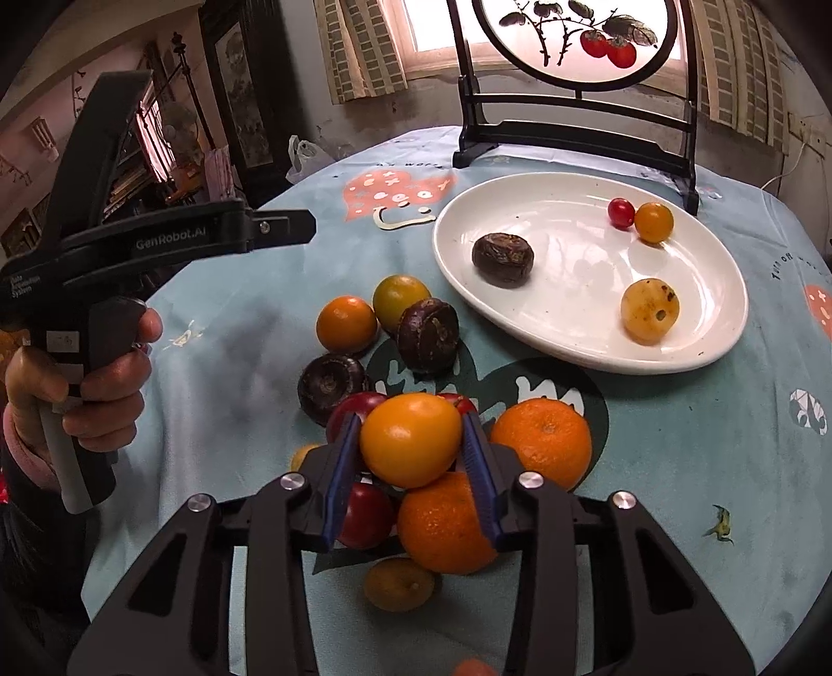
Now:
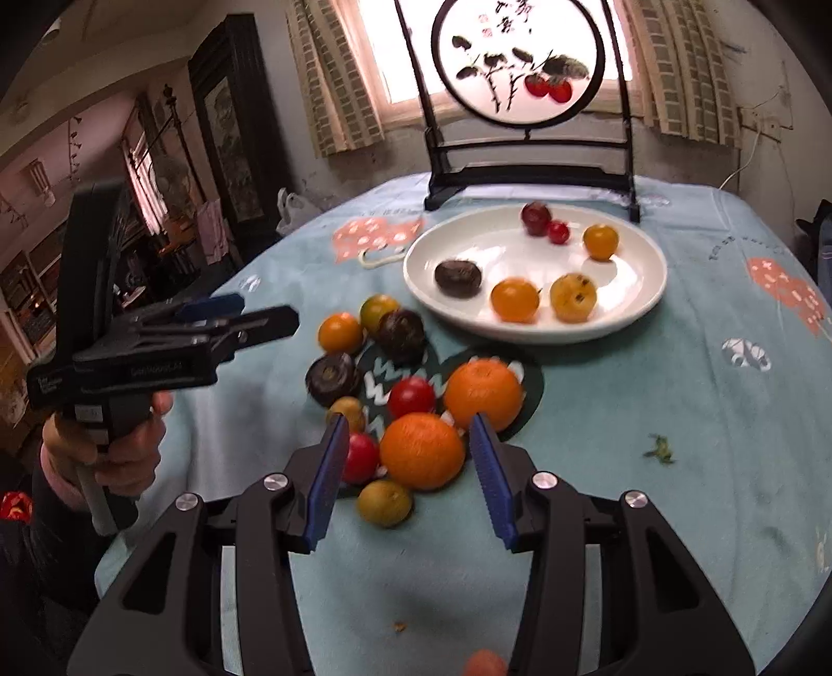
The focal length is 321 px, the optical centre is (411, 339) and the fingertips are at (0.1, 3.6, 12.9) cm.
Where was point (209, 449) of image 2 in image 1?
[182, 461]
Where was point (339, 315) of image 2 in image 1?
[347, 299]
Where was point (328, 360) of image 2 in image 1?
[330, 362]
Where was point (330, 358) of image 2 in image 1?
[332, 359]
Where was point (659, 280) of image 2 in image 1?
[740, 302]
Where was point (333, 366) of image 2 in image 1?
[335, 372]
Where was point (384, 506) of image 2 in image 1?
[400, 597]
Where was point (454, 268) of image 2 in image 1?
[502, 245]
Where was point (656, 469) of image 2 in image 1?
[713, 548]
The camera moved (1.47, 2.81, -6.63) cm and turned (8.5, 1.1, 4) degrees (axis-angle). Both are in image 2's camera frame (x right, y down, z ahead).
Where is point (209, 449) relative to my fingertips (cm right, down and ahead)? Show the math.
Match in image 1: (182, 461)
Lens distortion: too large to triangulate
Depth by eye ~ 20.8 cm
Right of the camera ~ -16.2 cm
Down from the camera ~ 8.8 cm
From the fingertips = (right, down, depth) - fingertips = (-16.2, 8.8, 20.8) - (0.1, 3.6, 12.9) = (-16.3, 5.2, 7.9) cm
Would the fingertips close on that exact spot? no
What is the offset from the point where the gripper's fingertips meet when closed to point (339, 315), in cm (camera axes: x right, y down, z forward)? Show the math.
Match in image 1: (347, 299)
Lens distortion: small
Corrected for the turn = (347, 299) rotated by (-8.5, -1.1, -4) degrees = (340, 351)
Shift in y = 351 - 315 = 36 px
Pixels from centre = 351 - 339 = 12 px
Depth = (focal length * move down - pixels from centre * move ahead) / shift = (321 * 2.81 - 12 * (-6.63)) / 36 = (902.01 - (-79.56)) / 36 = 981.57 / 36 = 27.3 cm
Right of the camera ~ -6.3 cm
Down from the camera ~ -2.1 cm
From the fingertips = (right, down, depth) - fingertips = (-6.3, -2.1, 27.3) - (0.1, 3.6, 12.9) = (-6.4, -5.7, 14.4) cm
Would the fingertips close on that exact spot? no
